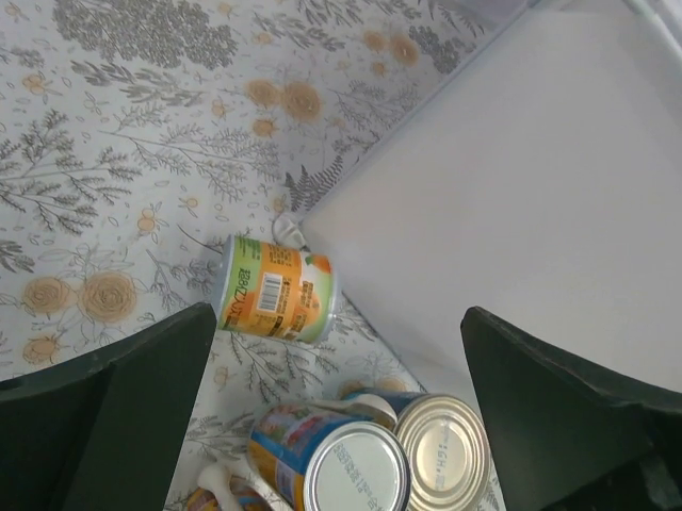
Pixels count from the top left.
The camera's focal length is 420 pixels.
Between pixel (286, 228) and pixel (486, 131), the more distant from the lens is pixel (286, 228).
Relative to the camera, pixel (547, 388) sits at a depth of 8.6 cm.
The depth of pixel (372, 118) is 46.6 cm.
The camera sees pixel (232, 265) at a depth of 28.8 cm.
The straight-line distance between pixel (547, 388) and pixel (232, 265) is 23.6 cm.
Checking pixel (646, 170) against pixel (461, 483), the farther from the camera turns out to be pixel (461, 483).
